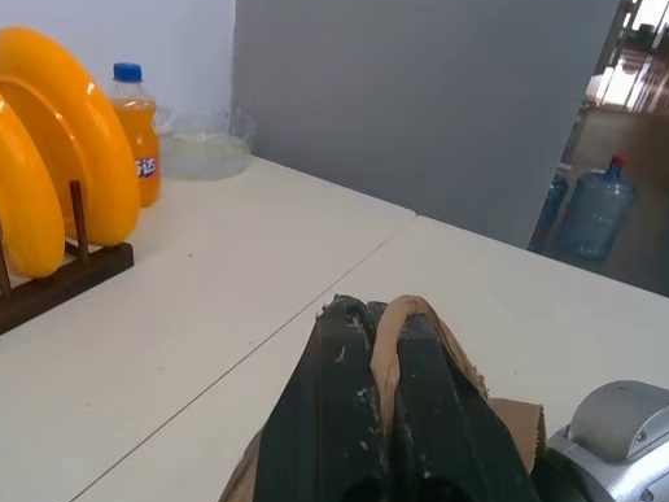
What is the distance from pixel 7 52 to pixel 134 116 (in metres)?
0.181

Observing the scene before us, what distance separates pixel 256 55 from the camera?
838 millimetres

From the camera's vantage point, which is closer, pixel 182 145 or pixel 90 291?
pixel 90 291

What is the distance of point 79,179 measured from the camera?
393mm

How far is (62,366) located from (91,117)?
0.180m

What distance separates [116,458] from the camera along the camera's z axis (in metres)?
0.301

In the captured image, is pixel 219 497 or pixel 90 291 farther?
pixel 90 291

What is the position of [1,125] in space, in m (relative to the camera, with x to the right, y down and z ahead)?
(-0.200, -0.076, 0.307)

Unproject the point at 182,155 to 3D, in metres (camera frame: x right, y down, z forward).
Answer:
(-0.197, -0.124, 0.667)

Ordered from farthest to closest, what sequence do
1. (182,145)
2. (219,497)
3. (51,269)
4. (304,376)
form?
(182,145) → (51,269) → (219,497) → (304,376)

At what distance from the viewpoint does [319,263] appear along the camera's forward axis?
1.780 feet

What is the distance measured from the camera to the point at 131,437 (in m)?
0.317

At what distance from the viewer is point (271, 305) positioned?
46.3cm

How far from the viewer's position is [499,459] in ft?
0.196

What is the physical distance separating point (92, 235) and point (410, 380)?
1.410ft

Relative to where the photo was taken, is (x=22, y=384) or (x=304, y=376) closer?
(x=304, y=376)

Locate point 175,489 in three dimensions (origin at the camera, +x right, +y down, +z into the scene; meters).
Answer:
(-0.092, 0.138, 0.290)

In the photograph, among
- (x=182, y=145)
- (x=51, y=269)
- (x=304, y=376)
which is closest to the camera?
(x=304, y=376)

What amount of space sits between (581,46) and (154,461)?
0.673 m

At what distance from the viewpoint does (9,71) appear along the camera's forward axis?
0.374 m

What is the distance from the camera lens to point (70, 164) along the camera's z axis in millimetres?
387

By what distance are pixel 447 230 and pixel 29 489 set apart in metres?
0.521

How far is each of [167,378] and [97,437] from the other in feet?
0.214
